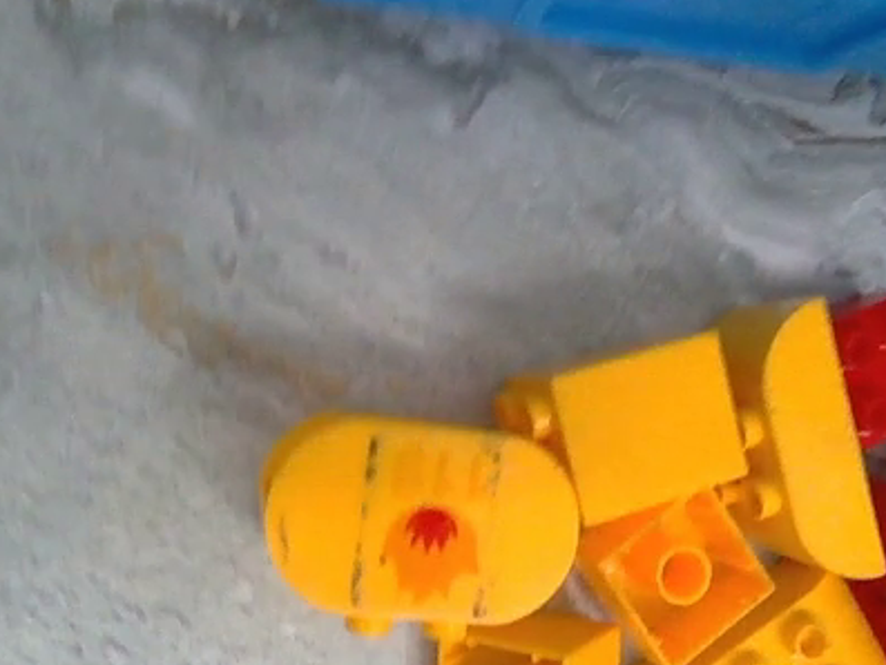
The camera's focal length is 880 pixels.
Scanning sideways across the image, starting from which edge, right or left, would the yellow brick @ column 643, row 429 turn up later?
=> Left
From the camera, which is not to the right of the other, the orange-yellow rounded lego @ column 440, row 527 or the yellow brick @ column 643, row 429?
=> The orange-yellow rounded lego
